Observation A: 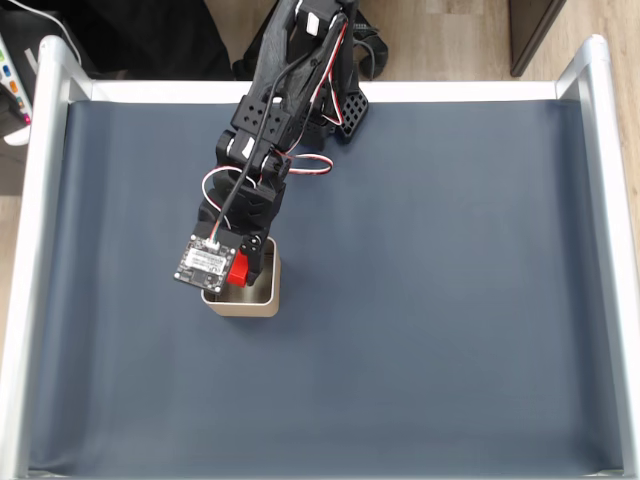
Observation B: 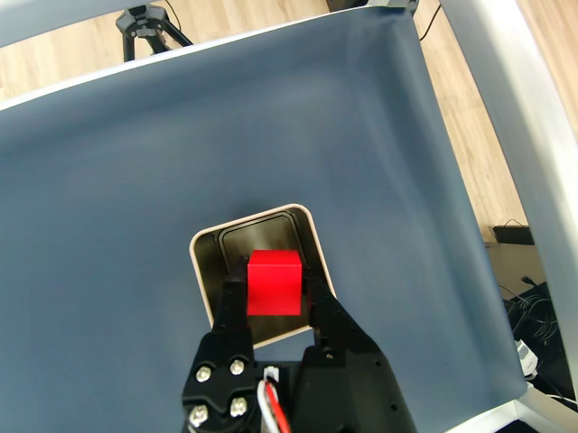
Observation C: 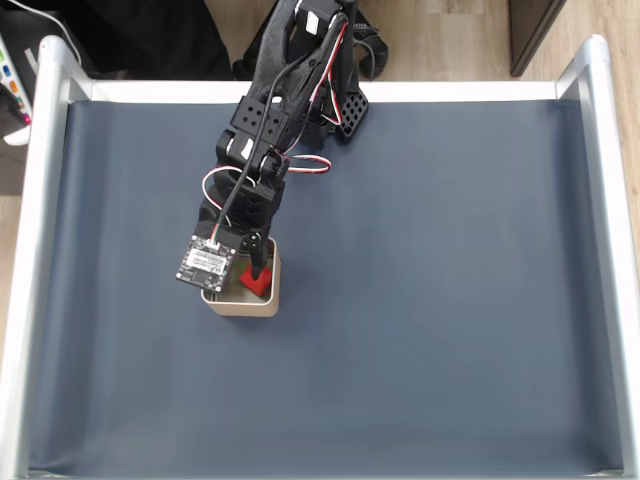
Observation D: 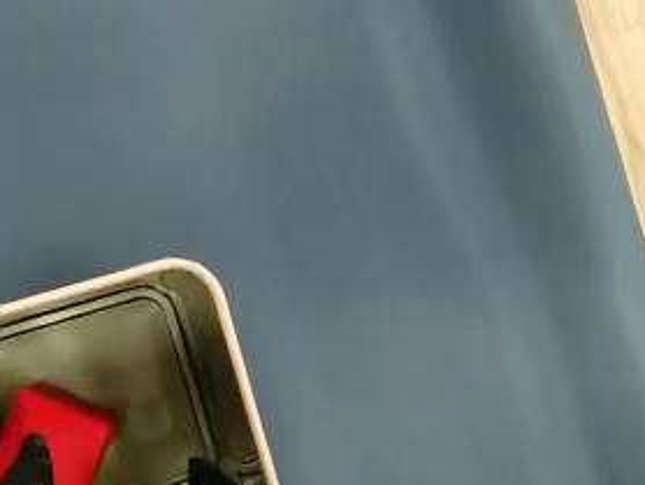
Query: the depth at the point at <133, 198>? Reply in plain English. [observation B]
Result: As far as I can tell, the point at <133, 198> is 21.1 cm from the camera.
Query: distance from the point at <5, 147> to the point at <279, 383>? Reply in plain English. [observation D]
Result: Taking depth into account, the point at <5, 147> and the point at <279, 383> are 13.2 cm apart.
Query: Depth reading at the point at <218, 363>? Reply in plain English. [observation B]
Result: Relative to the camera, the point at <218, 363> sits at a depth of 7.8 cm.
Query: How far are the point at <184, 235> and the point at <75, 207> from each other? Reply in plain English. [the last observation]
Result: The straight-line distance between the point at <184, 235> and the point at <75, 207> is 4.1 cm.
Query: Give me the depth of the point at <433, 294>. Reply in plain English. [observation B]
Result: From where the picture was taken, the point at <433, 294> is about 22.9 cm away.
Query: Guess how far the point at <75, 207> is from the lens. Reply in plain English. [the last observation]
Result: The point at <75, 207> lies at roughly 19.5 cm from the camera.
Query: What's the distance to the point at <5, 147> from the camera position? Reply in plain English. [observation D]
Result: The camera is separated from the point at <5, 147> by 18.9 cm.
